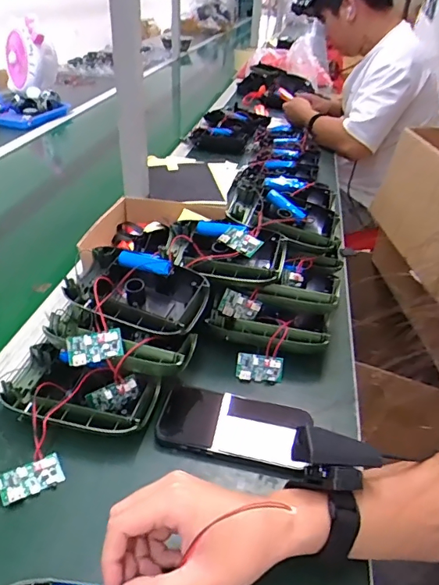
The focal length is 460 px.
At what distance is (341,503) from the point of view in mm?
362

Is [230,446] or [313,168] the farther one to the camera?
[313,168]

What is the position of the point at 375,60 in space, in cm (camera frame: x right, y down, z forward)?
(38.8, -57.9, 115.4)

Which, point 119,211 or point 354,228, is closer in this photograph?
point 119,211

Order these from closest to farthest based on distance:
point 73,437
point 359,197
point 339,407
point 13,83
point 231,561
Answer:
1. point 231,561
2. point 73,437
3. point 339,407
4. point 359,197
5. point 13,83

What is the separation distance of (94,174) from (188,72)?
5.692 ft

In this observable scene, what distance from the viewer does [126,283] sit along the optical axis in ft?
1.767

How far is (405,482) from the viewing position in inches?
15.76

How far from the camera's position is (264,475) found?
18.03 inches

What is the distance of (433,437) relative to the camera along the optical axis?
86.2 cm

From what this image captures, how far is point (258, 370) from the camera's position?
0.562 meters

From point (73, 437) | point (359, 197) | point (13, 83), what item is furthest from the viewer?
point (13, 83)

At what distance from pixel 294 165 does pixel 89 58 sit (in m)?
1.651

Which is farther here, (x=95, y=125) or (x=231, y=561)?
(x=95, y=125)

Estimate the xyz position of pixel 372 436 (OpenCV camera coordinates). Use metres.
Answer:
(0.297, 0.279, 0.895)

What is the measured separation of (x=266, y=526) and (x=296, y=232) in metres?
0.394

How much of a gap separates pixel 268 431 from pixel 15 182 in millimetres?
1552

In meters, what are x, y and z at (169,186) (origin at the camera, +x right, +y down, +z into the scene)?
(-0.106, -0.226, 0.991)

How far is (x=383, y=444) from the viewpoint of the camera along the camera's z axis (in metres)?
0.895

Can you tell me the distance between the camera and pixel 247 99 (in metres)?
1.622

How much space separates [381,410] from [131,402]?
1.820ft

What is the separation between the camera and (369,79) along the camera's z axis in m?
1.178

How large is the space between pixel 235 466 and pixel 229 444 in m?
0.058
